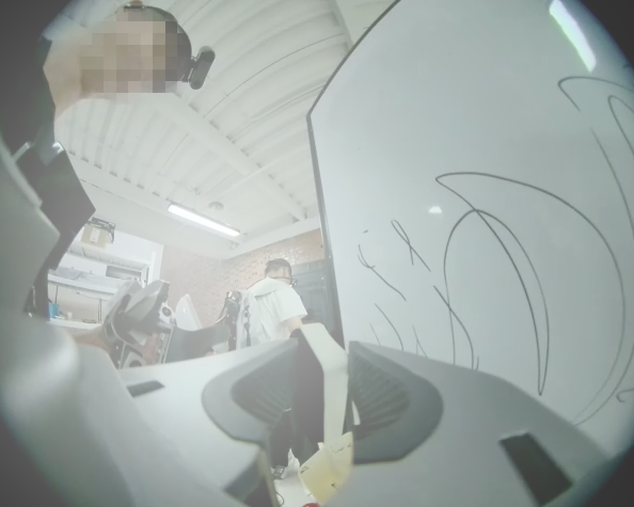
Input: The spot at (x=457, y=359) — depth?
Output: Estimated at 88 millimetres.
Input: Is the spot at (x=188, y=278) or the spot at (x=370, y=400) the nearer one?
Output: The spot at (x=370, y=400) is nearer the lens.
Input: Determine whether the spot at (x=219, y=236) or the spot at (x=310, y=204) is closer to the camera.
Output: The spot at (x=310, y=204) is in front.
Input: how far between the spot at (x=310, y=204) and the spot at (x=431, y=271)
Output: About 2892 millimetres, straight-line.
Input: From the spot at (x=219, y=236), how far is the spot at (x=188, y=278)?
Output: Best guess: 2307 millimetres.
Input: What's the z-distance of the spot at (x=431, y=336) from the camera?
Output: It's 111 millimetres away.
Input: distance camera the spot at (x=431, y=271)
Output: The depth is 119 millimetres.
